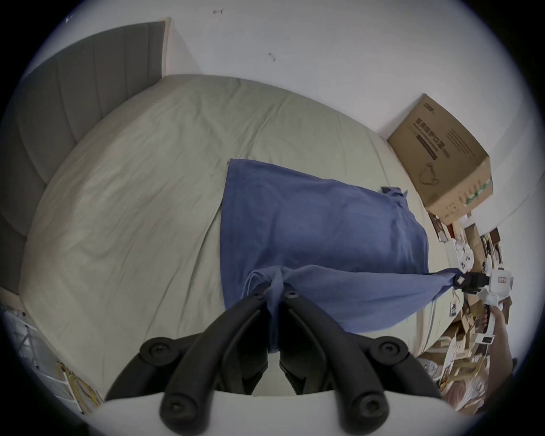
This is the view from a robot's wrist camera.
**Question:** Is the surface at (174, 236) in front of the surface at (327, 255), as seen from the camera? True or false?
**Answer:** True

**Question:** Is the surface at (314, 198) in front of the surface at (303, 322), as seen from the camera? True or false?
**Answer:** False

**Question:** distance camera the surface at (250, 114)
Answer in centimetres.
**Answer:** 43.7

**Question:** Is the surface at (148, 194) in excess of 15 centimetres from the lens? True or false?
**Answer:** True

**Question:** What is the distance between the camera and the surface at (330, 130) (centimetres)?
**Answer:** 55.1

